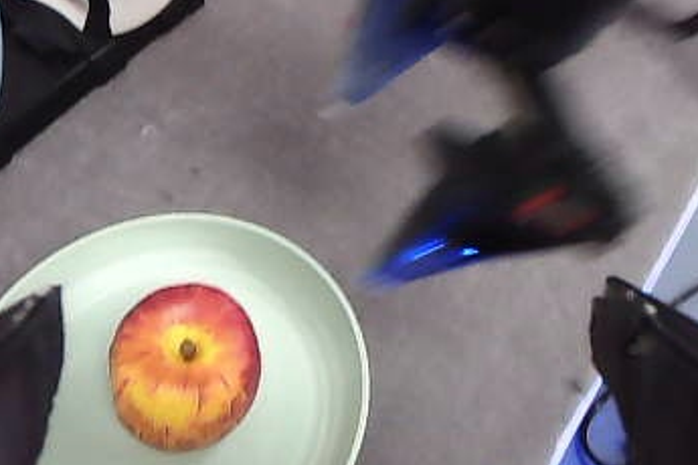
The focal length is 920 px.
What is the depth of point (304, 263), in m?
0.485
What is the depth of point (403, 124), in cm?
57.1
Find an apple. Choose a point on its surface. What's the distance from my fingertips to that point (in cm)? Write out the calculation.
Where the fingertips would meet: pixel (339, 347), depth ≈ 12.3 cm
Apple: pixel (185, 348), depth ≈ 41.6 cm
Ahead = object depth - fingertip depth = 41.6 - 12.3 = 29.3 cm
Right of the fingertips ≈ -6.8 cm
Down from the fingertips ≈ 7.1 cm
Straight-line distance = √(ahead² + right² + down²) = √(29.3² + (-6.8)² + 7.1²) = 30.9 cm
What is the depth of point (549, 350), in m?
0.471
